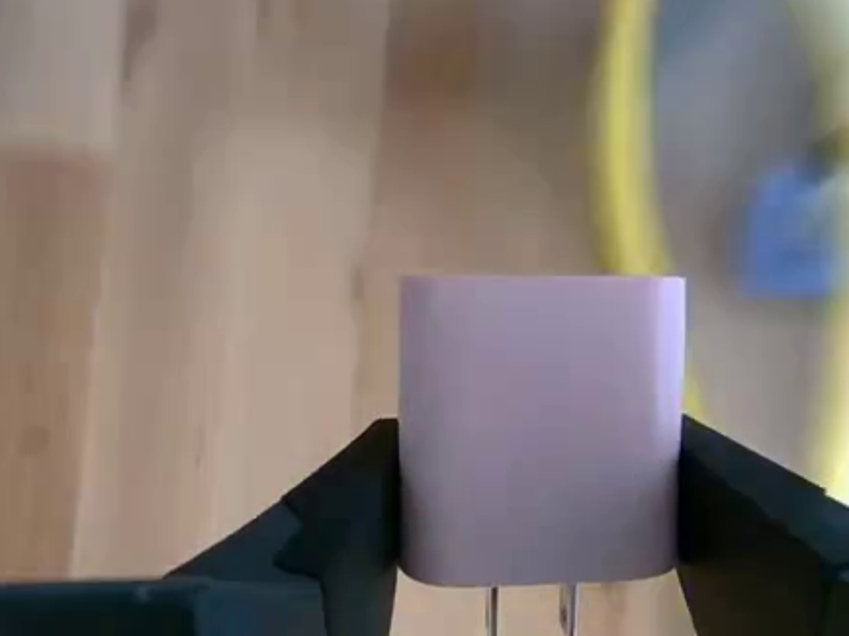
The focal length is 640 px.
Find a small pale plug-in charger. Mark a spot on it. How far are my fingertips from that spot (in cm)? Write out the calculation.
Where the fingertips would meet: at (535, 447), depth: about 10.9 cm
Small pale plug-in charger: at (538, 427), depth: about 8.0 cm
Ahead = object depth - fingertip depth = 8.0 - 10.9 = -2.9 cm
Right of the fingertips: about -0.2 cm
Down from the fingertips: about -0.7 cm
Distance = sqrt(ahead^2 + right^2 + down^2) = sqrt((-2.9)^2 + (-0.2)^2 + (-0.7)^2) = 3.0 cm
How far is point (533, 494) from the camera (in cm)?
8.1
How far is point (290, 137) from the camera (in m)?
0.21
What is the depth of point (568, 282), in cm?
8.0
